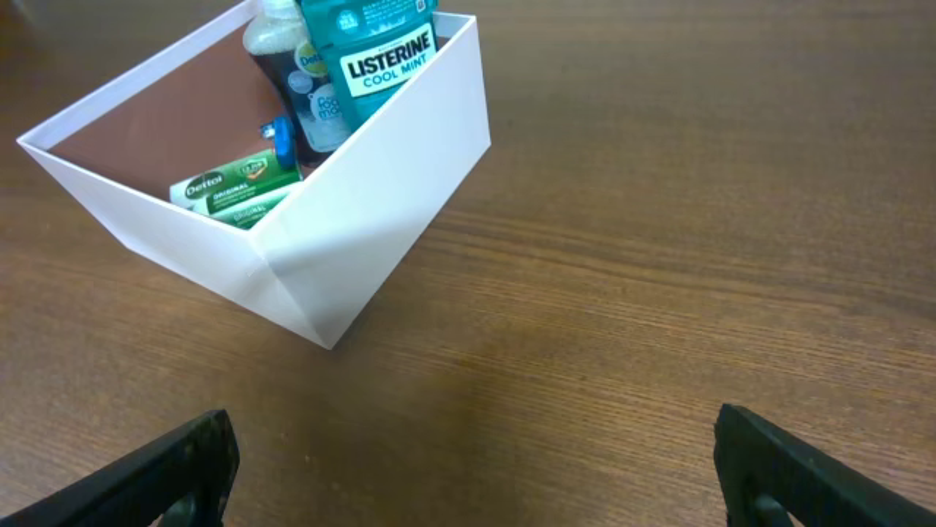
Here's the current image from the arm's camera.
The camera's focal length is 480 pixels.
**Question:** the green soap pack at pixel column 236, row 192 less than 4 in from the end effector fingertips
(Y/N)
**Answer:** N

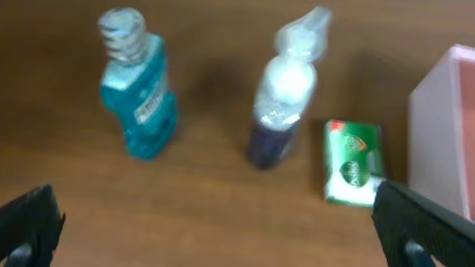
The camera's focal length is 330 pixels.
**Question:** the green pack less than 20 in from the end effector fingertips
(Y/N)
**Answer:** Y

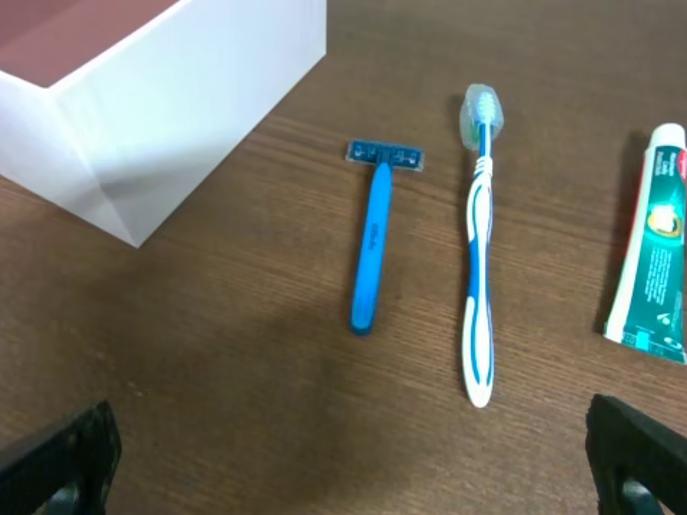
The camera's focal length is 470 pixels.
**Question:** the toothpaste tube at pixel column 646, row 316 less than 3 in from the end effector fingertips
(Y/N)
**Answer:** N

